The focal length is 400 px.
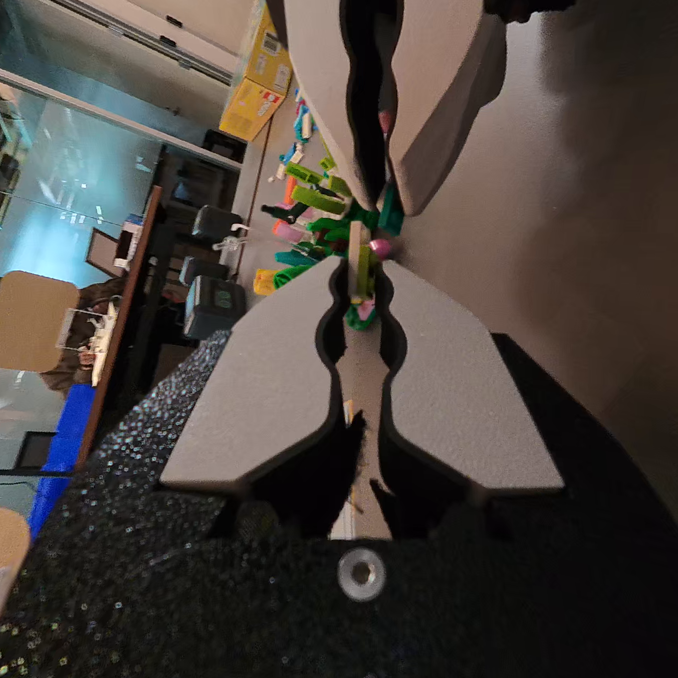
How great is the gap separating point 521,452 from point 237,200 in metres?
0.730

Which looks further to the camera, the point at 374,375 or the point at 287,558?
the point at 374,375

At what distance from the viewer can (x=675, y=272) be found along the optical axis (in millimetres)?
100

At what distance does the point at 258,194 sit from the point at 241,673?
580 millimetres

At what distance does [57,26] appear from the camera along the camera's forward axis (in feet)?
11.944

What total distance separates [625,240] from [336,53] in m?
0.101

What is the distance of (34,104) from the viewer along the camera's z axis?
3.487 m

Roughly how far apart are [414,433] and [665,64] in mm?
135

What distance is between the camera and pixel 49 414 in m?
3.518

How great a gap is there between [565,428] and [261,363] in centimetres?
6.0

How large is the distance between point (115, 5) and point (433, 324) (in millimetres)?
5149

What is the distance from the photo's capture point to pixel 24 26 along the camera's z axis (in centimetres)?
361.4

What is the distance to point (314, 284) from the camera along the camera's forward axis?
0.110 m

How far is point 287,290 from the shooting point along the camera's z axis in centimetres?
10.9

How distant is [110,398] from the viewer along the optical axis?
5.480ft

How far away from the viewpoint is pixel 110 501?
66mm

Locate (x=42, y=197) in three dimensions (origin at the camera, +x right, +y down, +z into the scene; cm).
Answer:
(-256.3, -125.1, 350.4)

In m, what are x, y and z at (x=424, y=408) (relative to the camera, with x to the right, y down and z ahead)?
(0.017, 0.013, 0.077)

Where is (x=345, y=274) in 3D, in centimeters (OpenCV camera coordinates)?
(0.2, -2.0, 12.0)
